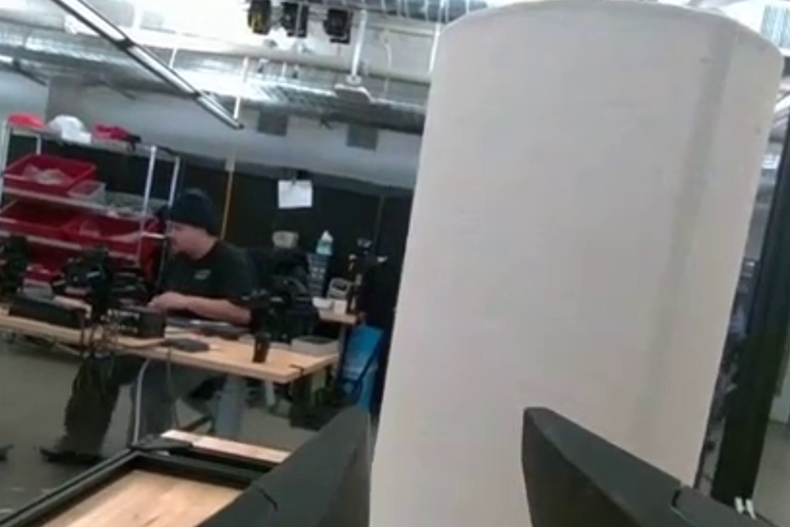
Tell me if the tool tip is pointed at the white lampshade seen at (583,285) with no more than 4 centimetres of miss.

nope

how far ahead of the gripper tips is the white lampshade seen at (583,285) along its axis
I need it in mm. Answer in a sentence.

Along the gripper's pointing direction, the white lampshade seen at (583,285) lies ahead of the fingertips by 144 millimetres.

